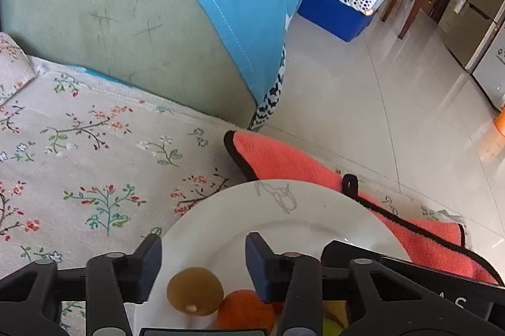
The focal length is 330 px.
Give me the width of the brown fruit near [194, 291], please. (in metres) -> 0.031
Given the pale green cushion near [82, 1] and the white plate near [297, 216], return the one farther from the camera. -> pale green cushion
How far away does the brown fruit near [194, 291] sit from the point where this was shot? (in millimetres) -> 164
